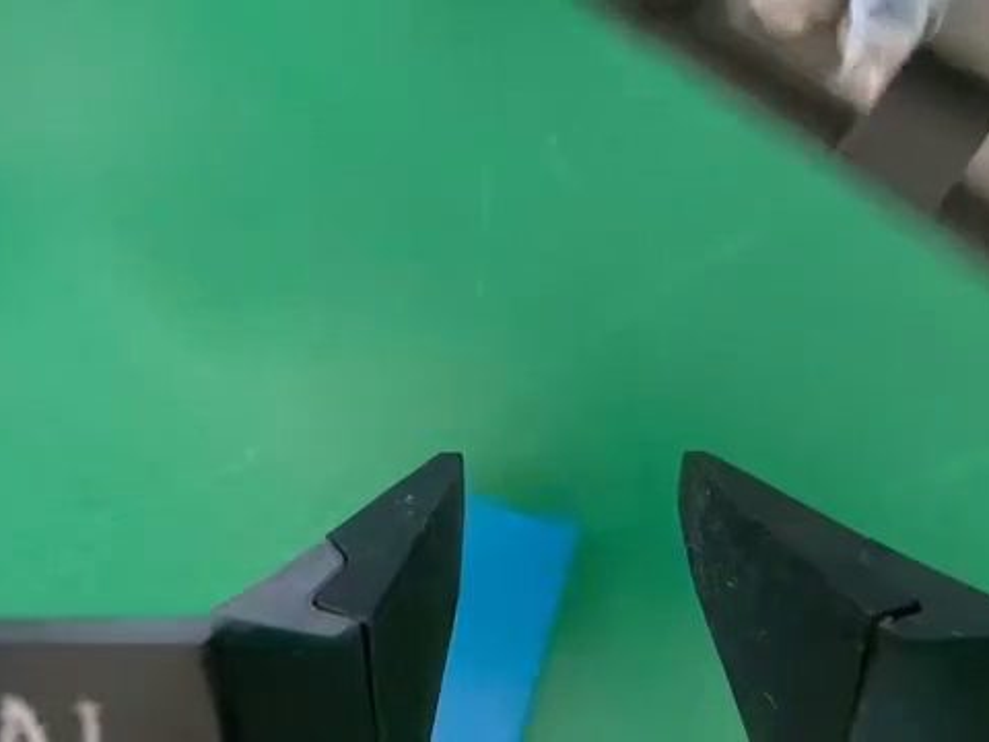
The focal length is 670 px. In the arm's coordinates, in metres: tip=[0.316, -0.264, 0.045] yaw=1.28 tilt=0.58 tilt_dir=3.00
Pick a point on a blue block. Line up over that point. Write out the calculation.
Blue block: pixel (507, 617)
Where the gripper would land: (576, 502)
Error right in the picture ≈ -0.015 m
Error up in the picture ≈ -0.024 m
Picture right, in the arm's axes = (cos(yaw), sin(yaw)) = (cos(1.28), sin(1.28)) = (0.287, 0.958)
Picture up, in the arm's axes = (-sin(yaw), cos(yaw)) = (-0.958, 0.287)
Move = error right * picture right + error up * picture up = -0.015 * (0.287, 0.958) + (-0.024) * (-0.958, 0.287) = (0.019, -0.021) m
Target = tip + move = (0.316, -0.264) + (0.019, -0.021) = (0.335, -0.285) m
Distance to move = sqrt(0.019^2 + (-0.021)^2) = 0.028 m
Lined up already (within 0.02 m)? 0.028 >= 0.02, so no
